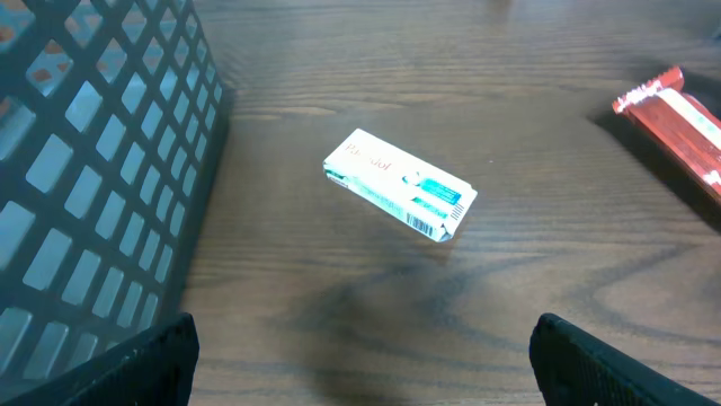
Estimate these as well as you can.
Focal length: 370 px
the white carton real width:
0.05 m
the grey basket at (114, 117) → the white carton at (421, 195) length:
0.22 m
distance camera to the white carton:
0.30 m
